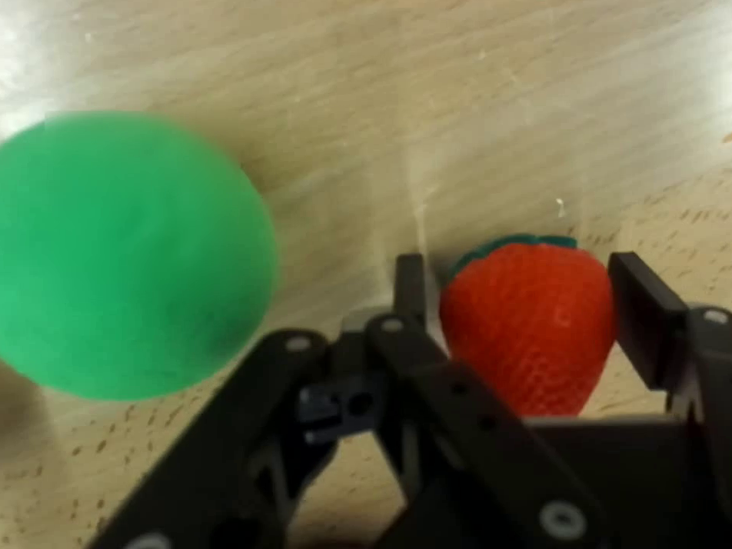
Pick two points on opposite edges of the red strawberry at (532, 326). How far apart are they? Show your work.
True size: about 4.4 cm
Edges: (441, 326), (614, 326)
Size in pixels = 614 - 441 = 173 px
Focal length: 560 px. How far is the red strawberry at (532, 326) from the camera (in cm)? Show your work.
Depth = focal length * true size / size in pixels = 560 * 4.4 / 173 = 14.2 cm
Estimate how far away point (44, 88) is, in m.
0.144
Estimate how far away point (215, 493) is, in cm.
7.8
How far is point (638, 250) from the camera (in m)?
0.173
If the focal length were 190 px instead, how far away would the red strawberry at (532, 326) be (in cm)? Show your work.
Depth = focal length * true size / size in pixels = 190 * 4.4 / 173 = 4.8 cm
